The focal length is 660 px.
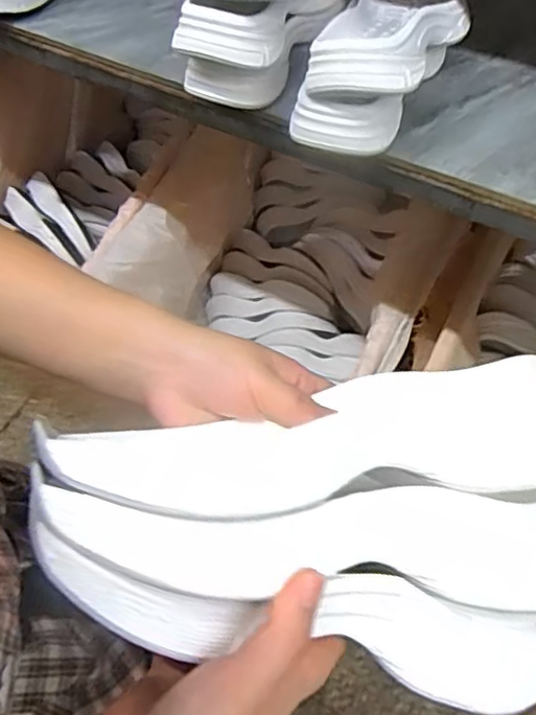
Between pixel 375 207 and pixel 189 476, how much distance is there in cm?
113.1

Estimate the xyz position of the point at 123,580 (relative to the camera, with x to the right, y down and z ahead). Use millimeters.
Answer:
(-62, 94, 302)

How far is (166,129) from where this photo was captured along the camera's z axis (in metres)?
1.490

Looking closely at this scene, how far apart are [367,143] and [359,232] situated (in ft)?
2.704

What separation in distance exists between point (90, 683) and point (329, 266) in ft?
3.335

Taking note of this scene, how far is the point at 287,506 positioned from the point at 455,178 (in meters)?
0.360

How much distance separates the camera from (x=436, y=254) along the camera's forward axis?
1254 millimetres

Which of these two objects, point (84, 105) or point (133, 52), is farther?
point (84, 105)

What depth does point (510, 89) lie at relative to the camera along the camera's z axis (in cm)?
60.6

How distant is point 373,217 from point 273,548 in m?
1.135

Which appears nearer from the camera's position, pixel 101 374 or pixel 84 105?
pixel 101 374

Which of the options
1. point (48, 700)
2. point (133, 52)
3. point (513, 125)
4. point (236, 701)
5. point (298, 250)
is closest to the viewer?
point (236, 701)

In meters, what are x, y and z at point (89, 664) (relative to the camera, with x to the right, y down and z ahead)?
(-0.101, 0.170, 0.402)

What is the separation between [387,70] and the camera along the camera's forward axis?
47.7cm

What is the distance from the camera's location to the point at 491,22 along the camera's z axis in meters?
0.729

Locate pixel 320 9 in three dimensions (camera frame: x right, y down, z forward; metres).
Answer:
(0.053, -0.349, 0.621)

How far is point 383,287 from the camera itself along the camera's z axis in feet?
4.198

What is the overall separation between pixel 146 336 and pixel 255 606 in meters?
0.154

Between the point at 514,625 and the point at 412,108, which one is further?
the point at 412,108

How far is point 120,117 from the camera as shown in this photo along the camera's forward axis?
5.196 ft

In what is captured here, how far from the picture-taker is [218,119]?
0.627 meters

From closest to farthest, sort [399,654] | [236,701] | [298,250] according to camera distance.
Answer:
[236,701] < [399,654] < [298,250]

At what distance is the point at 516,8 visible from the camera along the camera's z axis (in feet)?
2.368
